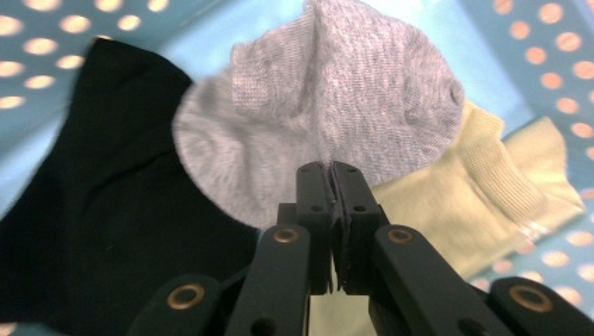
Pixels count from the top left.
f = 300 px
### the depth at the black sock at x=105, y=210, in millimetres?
The camera is 135 millimetres from the black sock at x=105, y=210.

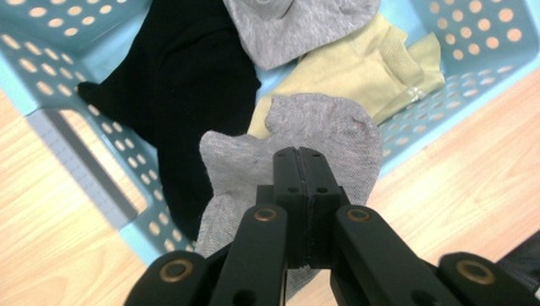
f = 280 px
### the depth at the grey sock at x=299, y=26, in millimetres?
The camera is 214 millimetres from the grey sock at x=299, y=26.

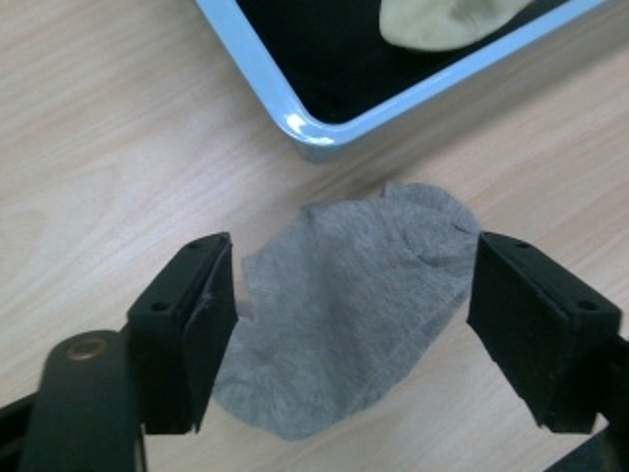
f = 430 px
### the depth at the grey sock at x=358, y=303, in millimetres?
The camera is 208 millimetres from the grey sock at x=358, y=303.

